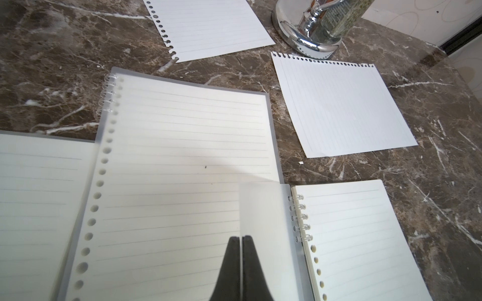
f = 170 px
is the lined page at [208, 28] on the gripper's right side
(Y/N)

N.

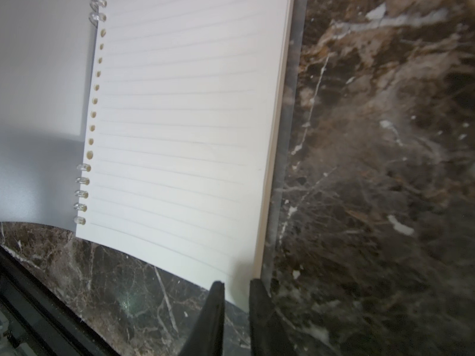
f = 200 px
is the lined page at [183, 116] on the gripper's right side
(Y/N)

N.

